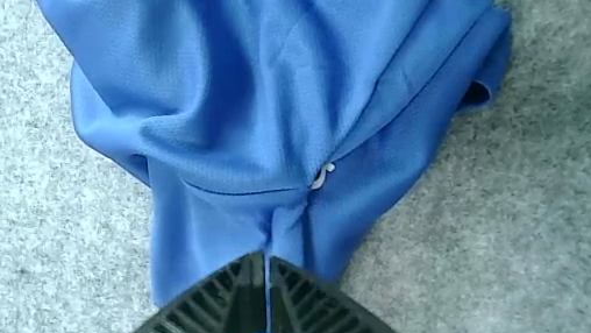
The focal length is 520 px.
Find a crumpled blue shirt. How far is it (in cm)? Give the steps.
Position in the image: (275, 72)
Edges: (71, 101), (490, 101)
Size in pixels = 490 − 71 = 419 px
Physical size ≈ 16.2 cm
Distance from the camera = focal length × physical size / size in pixels = 520 × 16.2 / 419 = 20.1 cm
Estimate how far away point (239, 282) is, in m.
0.119
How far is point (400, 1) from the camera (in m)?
0.172
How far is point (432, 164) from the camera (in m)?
0.207
